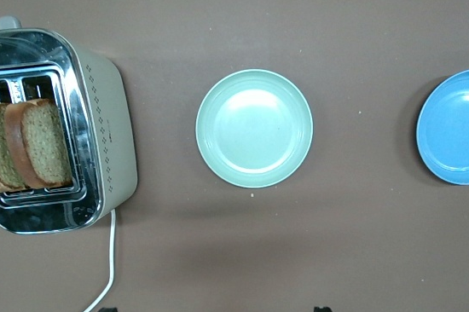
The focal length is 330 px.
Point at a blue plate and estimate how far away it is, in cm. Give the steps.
Location: (466, 127)
Edge pixels: (461, 72), (461, 184)
Size in pixels = 184 - 72 = 112 px
True size ~ 19.3 cm
Depth = focal length * true size / size in pixels = 330 * 19.3 / 112 = 56.9 cm
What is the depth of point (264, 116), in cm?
57.1
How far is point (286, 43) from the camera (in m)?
0.556
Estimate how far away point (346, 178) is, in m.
0.602
